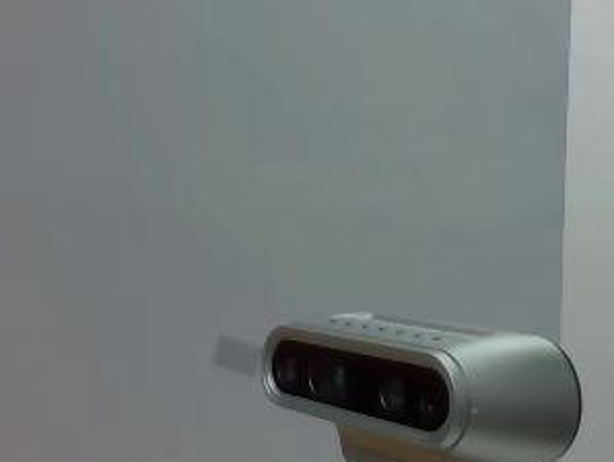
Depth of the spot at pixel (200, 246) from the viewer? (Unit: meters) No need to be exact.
Around 0.83 m.
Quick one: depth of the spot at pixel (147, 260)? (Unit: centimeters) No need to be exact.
Around 83 cm.
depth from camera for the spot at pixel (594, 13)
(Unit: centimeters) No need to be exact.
Around 267 cm.
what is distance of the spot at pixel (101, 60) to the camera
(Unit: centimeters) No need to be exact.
Around 85 cm.
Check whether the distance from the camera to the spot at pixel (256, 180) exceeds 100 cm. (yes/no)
No.
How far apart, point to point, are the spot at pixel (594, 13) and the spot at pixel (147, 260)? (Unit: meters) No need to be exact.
Around 2.02 m.
